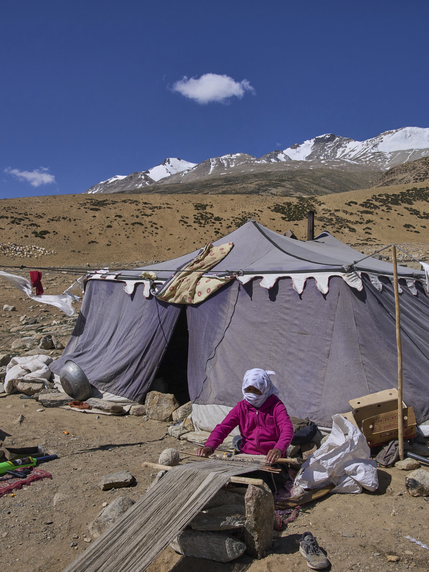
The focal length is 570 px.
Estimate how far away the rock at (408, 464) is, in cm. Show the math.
Edge pixels: (394, 465), (420, 463)
Real size ≈ 21.4 cm
Apparent size = √((420 - 394)² + (465 - 463)²) = 26 px
Depth = focal length × real size / apparent size = 570 × 21.4 / 26 = 469.2 cm
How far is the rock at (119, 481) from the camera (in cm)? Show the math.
Edge pixels: (98, 486), (135, 479)
Real size ≈ 28.5 cm
Apparent size = √((135 - 98)² + (486 - 479)²) = 38 px
Depth = focal length × real size / apparent size = 570 × 28.5 / 38 = 427.5 cm
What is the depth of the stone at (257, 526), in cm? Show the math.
Edge pixels: (259, 486), (259, 558)
Real size ≈ 42.6 cm
Apparent size = 558 - 486 = 72 px
Depth = focal length × real size / apparent size = 570 × 42.6 / 72 = 337.2 cm
